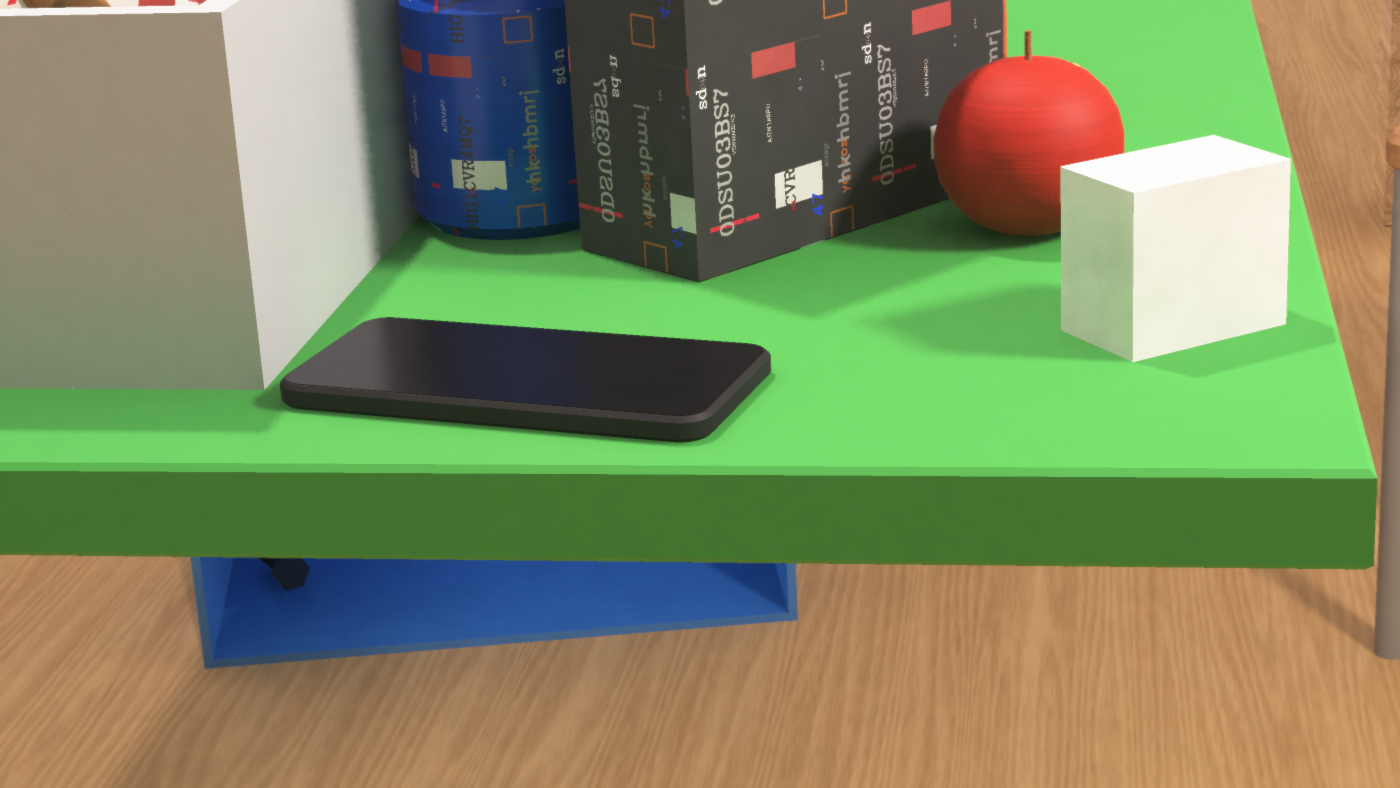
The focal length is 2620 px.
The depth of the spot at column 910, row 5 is 94.5 centimeters.
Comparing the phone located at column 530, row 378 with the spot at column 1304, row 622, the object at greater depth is the spot at column 1304, row 622.
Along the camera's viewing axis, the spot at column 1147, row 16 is 126.2 centimeters out.
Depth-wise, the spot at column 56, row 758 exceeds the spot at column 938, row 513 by 146.8 centimeters.
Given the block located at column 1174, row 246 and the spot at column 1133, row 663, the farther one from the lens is the spot at column 1133, row 663.
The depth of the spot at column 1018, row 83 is 90.6 centimeters.
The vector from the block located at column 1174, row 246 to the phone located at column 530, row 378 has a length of 20.0 centimeters.
